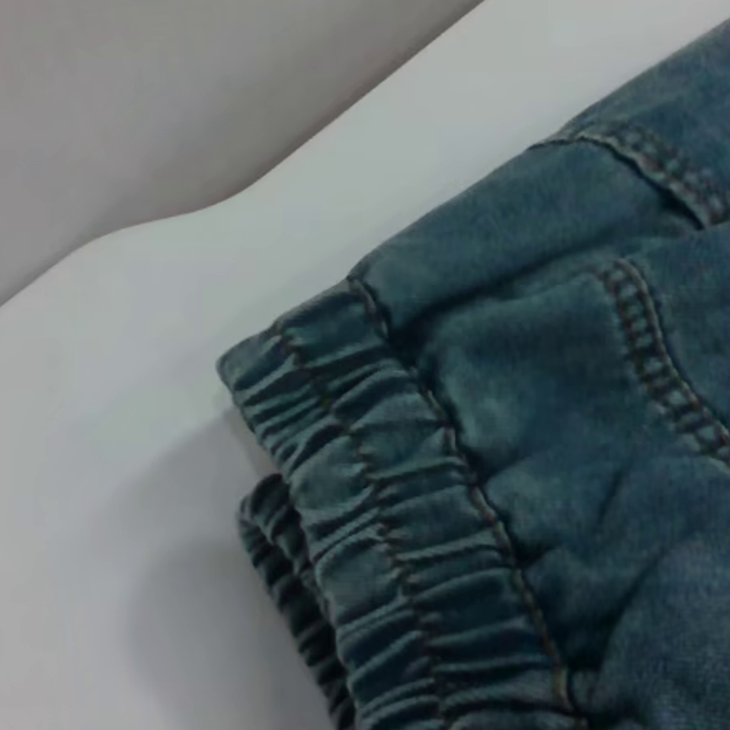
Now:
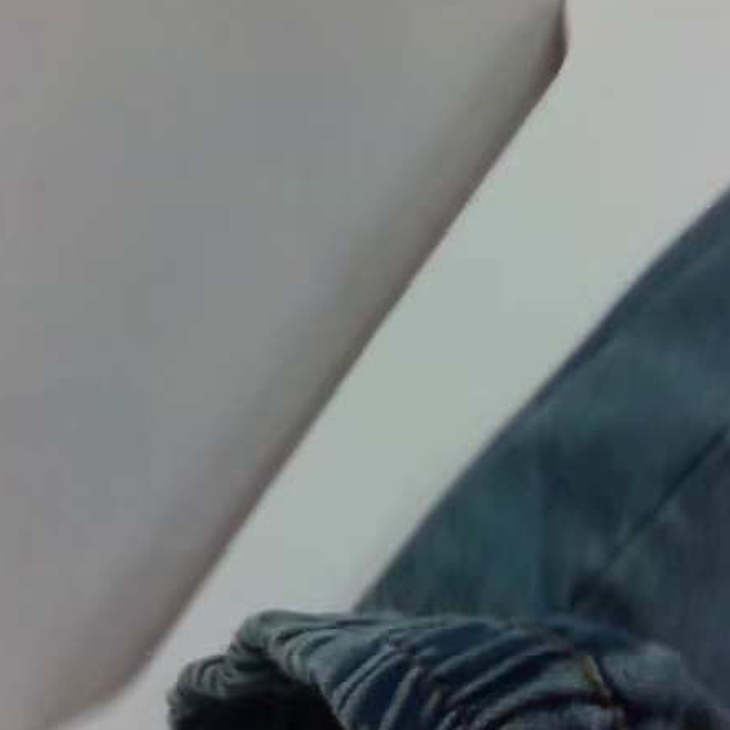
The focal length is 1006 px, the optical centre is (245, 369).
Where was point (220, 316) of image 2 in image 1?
out of view
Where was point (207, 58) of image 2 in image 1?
out of view
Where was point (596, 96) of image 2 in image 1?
out of view
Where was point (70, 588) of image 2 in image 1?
[190, 117]
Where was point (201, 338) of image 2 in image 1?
out of view
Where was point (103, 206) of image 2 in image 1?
out of view
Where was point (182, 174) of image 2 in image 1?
out of view
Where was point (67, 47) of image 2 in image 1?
out of view
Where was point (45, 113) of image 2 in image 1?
out of view
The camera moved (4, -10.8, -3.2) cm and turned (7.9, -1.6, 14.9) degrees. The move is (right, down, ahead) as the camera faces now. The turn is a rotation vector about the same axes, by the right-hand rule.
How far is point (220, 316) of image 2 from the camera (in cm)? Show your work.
In image 1: out of view, so can't triangulate
Estimated depth ≈ 37.1 cm
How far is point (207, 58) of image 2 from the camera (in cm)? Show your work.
In image 1: out of view, so can't triangulate
Estimated depth ≈ 32.2 cm
